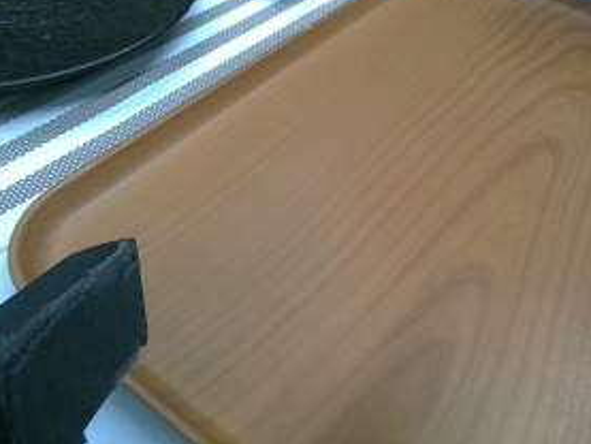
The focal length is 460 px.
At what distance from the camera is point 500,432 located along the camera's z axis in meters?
0.14

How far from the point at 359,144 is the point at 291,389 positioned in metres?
0.12

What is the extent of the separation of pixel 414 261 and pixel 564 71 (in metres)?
0.18

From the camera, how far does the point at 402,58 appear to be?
0.26 meters

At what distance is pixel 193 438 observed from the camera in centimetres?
12.6

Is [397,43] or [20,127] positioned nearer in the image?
[20,127]

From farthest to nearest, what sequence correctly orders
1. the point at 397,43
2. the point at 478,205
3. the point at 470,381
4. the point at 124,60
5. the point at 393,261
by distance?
1. the point at 397,43
2. the point at 124,60
3. the point at 478,205
4. the point at 393,261
5. the point at 470,381

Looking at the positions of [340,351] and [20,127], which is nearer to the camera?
[340,351]

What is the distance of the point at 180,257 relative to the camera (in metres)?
0.17

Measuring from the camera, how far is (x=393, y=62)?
0.852 ft

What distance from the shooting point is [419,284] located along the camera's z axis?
0.17 meters

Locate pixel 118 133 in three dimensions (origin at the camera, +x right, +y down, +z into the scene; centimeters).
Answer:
(-7.9, -4.0, 21.3)

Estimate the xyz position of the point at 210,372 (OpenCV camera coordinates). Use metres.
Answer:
(-0.026, 0.047, 0.145)

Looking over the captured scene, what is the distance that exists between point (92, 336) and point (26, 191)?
14.2 centimetres

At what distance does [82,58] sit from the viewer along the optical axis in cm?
21.6

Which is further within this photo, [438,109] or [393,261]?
[438,109]

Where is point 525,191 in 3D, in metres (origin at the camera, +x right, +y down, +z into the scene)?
(0.106, -0.014, 0.204)

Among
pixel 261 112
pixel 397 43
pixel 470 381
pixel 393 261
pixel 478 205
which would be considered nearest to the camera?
pixel 470 381

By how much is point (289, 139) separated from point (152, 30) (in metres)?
0.09

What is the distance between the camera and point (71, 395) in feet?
0.22

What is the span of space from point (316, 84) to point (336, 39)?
46mm

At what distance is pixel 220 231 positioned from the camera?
178 millimetres

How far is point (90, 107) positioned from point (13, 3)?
3.60 inches
